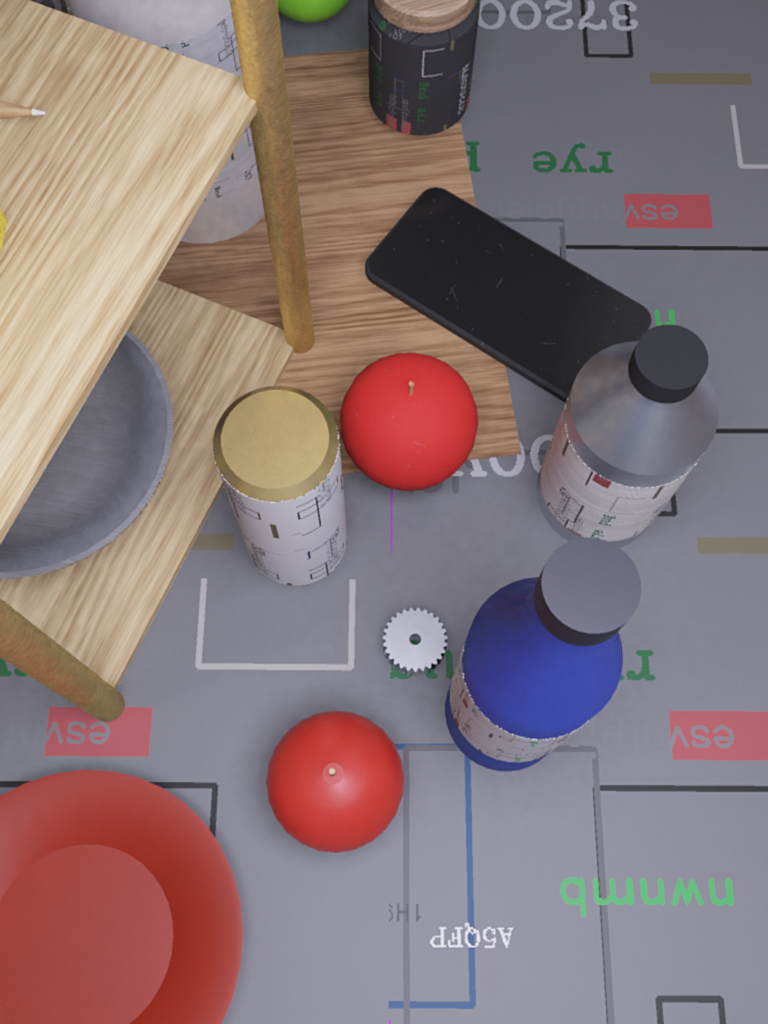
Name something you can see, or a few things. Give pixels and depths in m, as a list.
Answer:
- phone (502, 291): 0.607 m
- bottle (628, 436): 0.453 m

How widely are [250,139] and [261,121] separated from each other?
15.6 cm

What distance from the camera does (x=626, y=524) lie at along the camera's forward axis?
52.4 cm

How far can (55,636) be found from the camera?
0.539 m

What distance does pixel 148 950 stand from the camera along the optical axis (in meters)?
0.490

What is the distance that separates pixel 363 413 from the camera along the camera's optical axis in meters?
0.524

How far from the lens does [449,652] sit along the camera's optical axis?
54.3cm

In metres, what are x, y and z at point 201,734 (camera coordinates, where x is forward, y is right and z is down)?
(0.528, -0.092, 0.112)

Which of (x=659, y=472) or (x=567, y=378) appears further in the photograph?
(x=567, y=378)

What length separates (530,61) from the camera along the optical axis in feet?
2.216

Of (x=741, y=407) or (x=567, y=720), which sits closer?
(x=567, y=720)

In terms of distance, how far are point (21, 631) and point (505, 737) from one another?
0.193m

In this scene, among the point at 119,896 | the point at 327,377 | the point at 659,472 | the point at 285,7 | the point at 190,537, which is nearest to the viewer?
the point at 659,472

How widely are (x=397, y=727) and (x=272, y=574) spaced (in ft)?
0.329

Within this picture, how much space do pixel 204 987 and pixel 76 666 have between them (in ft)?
0.529

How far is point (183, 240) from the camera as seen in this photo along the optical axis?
62.6 centimetres

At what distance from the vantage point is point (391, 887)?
1.654 feet

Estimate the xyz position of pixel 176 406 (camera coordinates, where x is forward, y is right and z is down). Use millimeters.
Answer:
(584, -115, -59)
